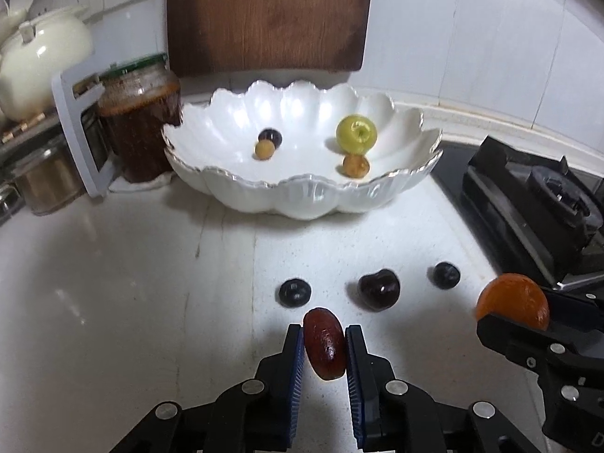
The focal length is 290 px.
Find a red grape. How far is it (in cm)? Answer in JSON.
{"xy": [322, 343], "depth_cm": 11.1}
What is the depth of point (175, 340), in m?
0.17
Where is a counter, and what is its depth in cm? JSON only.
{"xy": [94, 316], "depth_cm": 17.0}
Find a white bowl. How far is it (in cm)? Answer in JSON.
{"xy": [302, 196], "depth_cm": 18.6}
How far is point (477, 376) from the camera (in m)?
0.16
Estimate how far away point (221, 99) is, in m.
0.31
